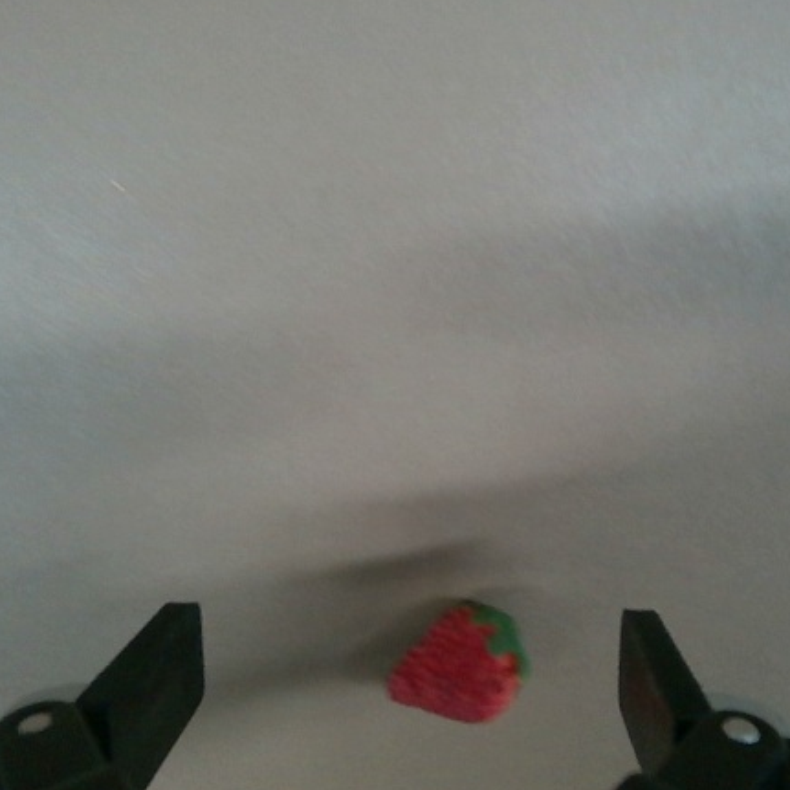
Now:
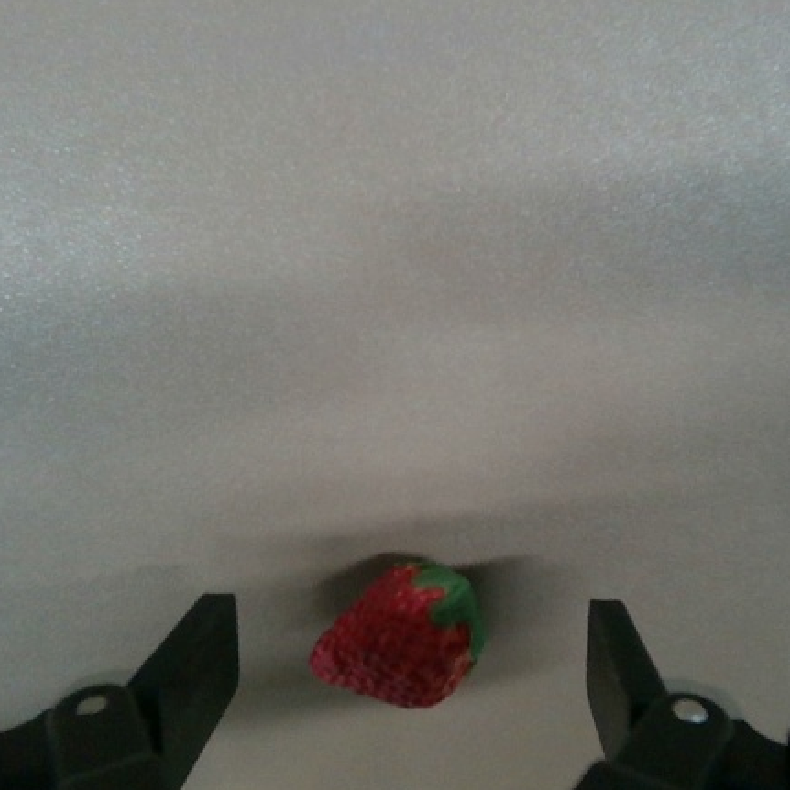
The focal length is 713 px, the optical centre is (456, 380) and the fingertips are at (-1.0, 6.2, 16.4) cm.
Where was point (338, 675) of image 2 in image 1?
[411, 696]
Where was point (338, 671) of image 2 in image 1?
[412, 693]
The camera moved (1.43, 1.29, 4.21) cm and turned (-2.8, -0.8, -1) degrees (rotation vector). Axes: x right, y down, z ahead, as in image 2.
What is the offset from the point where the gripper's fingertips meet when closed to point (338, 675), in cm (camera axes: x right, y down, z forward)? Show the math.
In image 1: (411, 696)
Lens distortion: small
Without the rotation = (411, 696) rotated by (2.8, 0.8, 1) degrees = (417, 654)
Parallax in x = 417 - 338 = 79 px
Pixels from centre = 417 - 456 = -39 px
Depth = (focal length · move right - pixels from centre · move ahead) / parallax = (713 · 1.43 - (-39) · 4.21) / 79 = (1019.59 - (-164.19)) / 79 = 1183.78 / 79 = 15.0 cm
Right of the camera = (x - centre x) · depth / focal length = (338 - 456) · 15.0 / 713 = -2.5 cm
Down from the camera = (y - centre y) · depth / focal length = (675 - 380) · 15.0 / 713 = 6.2 cm
Offset = (right, down, depth) - fingertips = (-2.5, 6.2, 15.0) - (-1.0, 6.2, 16.4) = (-1.5, 0.0, -1.4) cm
Would the fingertips close on that exact spot? yes
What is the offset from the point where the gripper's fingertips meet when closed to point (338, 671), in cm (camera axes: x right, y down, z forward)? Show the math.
In image 1: (412, 693)
Lens distortion: small
Without the rotation = (412, 693) rotated by (2.8, 0.8, 1) degrees = (418, 651)
Parallax in x = 418 - 338 = 80 px
Pixels from centre = 418 - 456 = -38 px
Depth = (focal length · move right - pixels from centre · move ahead) / parallax = (713 · 1.43 - (-38) · 4.21) / 80 = (1019.59 - (-159.98)) / 80 = 1179.57 / 80 = 14.7 cm
Right of the camera = (x - centre x) · depth / focal length = (338 - 456) · 14.7 / 713 = -2.4 cm
Down from the camera = (y - centre y) · depth / focal length = (671 - 380) · 14.7 / 713 = 6.0 cm
Offset = (right, down, depth) - fingertips = (-2.4, 6.0, 14.7) - (-1.0, 6.2, 16.4) = (-1.4, -0.2, -1.7) cm
Would the fingertips close on that exact spot? yes
